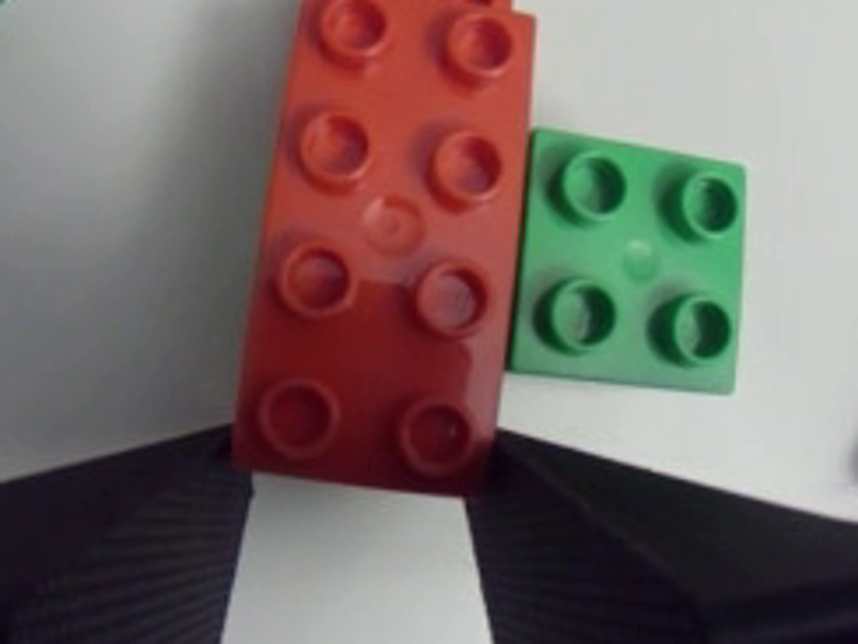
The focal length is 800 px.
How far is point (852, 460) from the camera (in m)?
0.138
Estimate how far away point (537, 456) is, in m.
0.083
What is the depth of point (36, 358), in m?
0.128
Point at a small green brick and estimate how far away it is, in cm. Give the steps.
Position in the image: (628, 271)
Edge pixels: (621, 379), (644, 150)
Size in the image = sqrt((644 - 621)^2 + (379 - 150)^2) = 230 px
True size ≈ 3.0 cm
Depth = focal length * true size / size in the image = 800 * 3.0 / 230 = 10.4 cm
